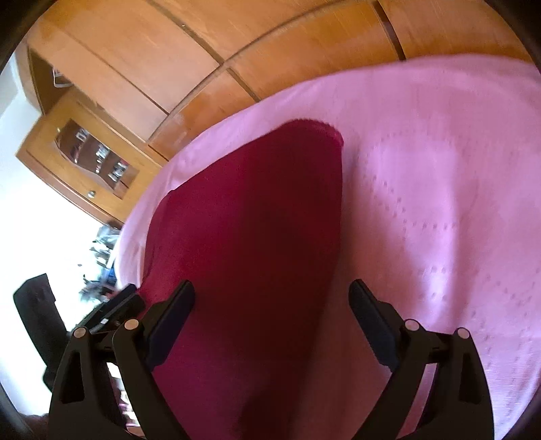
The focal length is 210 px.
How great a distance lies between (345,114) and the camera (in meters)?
0.205

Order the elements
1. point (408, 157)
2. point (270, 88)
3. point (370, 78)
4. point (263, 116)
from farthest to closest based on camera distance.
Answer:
point (270, 88), point (263, 116), point (370, 78), point (408, 157)

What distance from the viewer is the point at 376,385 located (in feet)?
0.249

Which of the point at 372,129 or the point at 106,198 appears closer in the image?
the point at 372,129

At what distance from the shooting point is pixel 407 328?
2.44 inches

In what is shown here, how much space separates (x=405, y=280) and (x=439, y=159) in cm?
9.6

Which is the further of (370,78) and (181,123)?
(181,123)

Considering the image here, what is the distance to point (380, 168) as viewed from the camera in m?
0.144

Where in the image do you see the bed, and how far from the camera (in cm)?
(405, 186), 12.3 cm

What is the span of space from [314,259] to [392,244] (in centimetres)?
5.1

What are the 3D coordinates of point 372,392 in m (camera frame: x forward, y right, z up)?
(0.075, 0.054, -0.088)

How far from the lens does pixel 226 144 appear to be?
15.29 inches

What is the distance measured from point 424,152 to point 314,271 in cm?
12.6

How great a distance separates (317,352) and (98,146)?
8.710 feet

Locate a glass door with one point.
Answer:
(88, 158)

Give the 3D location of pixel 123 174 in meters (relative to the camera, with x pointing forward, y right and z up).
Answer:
(1.874, -1.641, 0.581)

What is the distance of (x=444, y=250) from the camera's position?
3.49 inches

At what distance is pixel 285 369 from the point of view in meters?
0.103

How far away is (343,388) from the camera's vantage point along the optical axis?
0.087 metres
